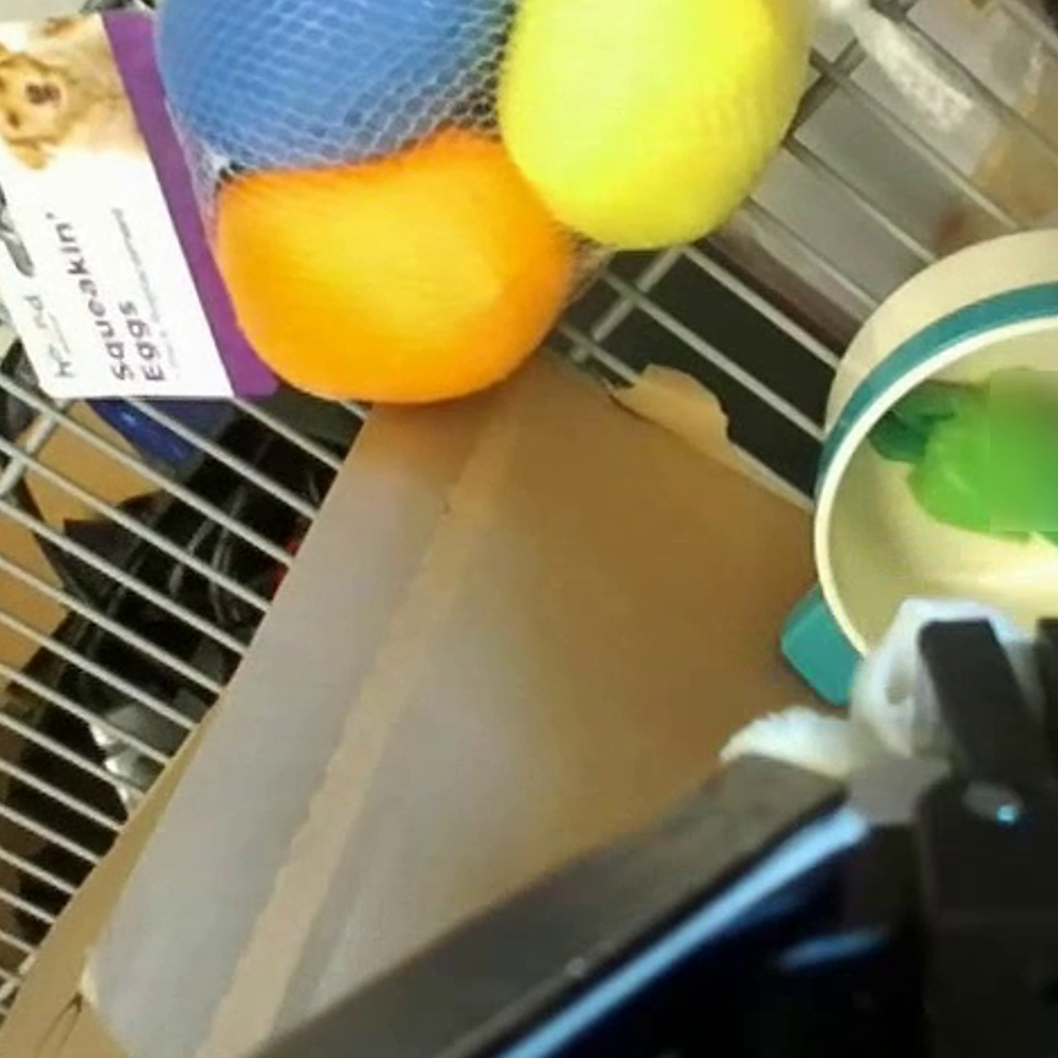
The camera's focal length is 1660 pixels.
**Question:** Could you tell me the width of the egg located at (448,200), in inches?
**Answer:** 3.3 in

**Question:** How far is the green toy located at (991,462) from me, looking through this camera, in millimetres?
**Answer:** 424 mm

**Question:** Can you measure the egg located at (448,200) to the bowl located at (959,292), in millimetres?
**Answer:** 120 mm

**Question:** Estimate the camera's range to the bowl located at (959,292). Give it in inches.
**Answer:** 15.4 in

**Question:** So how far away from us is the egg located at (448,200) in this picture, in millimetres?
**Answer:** 372 mm

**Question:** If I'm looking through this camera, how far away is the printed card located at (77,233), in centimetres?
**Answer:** 42.3 cm

